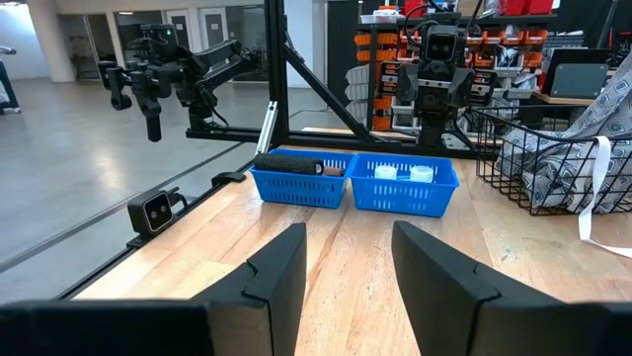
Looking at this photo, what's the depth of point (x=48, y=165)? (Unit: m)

3.108 m.

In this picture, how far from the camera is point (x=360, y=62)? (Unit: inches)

103.1 in.

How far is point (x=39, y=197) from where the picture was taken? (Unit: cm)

248.8 cm.

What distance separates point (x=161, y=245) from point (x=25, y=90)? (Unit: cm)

666.6 cm.

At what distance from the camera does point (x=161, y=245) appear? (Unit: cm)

40.7 cm.

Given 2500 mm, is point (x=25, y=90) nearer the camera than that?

Nope.

